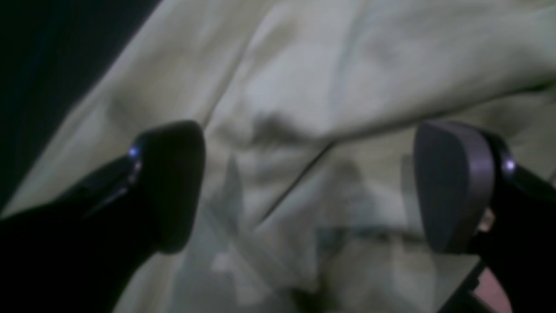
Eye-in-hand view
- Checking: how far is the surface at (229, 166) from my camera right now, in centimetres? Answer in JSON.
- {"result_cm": 14.4}
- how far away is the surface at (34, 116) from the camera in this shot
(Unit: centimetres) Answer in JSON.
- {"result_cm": 15.7}
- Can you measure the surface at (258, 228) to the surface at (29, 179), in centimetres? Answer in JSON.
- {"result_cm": 10.9}
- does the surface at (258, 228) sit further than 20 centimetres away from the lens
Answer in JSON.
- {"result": false}
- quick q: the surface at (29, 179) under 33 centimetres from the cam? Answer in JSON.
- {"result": true}
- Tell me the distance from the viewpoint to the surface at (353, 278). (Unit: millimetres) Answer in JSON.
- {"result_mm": 143}
